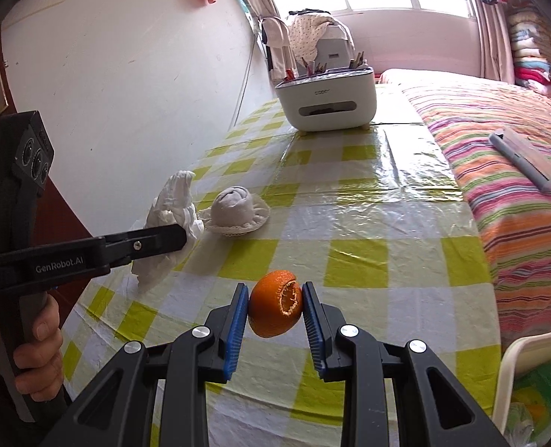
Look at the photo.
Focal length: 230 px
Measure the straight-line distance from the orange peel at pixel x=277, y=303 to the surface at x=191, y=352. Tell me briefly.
About 48 millimetres.
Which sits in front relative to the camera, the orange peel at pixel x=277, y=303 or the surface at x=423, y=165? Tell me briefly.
Should be the orange peel at pixel x=277, y=303.
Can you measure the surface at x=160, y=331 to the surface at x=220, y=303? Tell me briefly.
My estimate is 76 millimetres.
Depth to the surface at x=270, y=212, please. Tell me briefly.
It's roughly 295 millimetres from the lens.
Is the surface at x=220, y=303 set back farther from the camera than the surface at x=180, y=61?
no
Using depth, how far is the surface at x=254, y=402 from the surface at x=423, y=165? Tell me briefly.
Estimated: 347 millimetres.
